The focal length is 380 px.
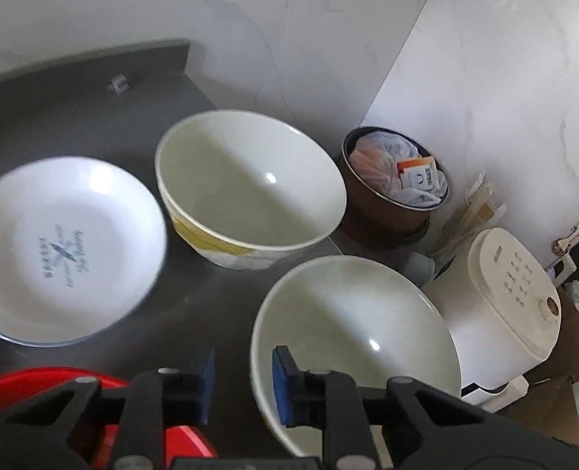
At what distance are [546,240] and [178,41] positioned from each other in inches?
31.28

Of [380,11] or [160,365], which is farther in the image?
[380,11]

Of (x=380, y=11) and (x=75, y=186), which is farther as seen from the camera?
(x=380, y=11)

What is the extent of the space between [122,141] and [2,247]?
17.7 centimetres

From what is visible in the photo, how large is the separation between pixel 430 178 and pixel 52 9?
0.676 meters

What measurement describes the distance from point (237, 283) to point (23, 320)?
17.4 cm

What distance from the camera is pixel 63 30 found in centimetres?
33.2

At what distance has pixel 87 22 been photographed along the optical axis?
346 millimetres

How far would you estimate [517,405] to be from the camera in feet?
2.271

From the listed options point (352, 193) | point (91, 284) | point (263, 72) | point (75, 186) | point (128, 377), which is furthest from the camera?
point (352, 193)

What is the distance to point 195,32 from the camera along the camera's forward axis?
461 millimetres

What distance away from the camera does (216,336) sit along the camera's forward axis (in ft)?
0.915

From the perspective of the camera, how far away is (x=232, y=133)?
33.5 cm

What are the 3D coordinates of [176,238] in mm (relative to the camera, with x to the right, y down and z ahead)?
(-98, 3, 320)

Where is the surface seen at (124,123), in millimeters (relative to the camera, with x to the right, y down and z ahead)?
(-182, -130, 388)

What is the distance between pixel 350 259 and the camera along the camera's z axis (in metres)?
0.261

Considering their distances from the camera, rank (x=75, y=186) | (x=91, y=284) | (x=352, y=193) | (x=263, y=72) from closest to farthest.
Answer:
(x=91, y=284) < (x=75, y=186) < (x=263, y=72) < (x=352, y=193)

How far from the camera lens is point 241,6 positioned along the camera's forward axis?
47.0 centimetres

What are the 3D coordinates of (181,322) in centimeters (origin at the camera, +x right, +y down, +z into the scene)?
(-8.2, 6.7, 27.6)

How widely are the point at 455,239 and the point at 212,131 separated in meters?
0.588

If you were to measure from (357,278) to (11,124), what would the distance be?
1.314 feet

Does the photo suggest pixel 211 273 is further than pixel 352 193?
No

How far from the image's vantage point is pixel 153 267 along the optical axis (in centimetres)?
25.9
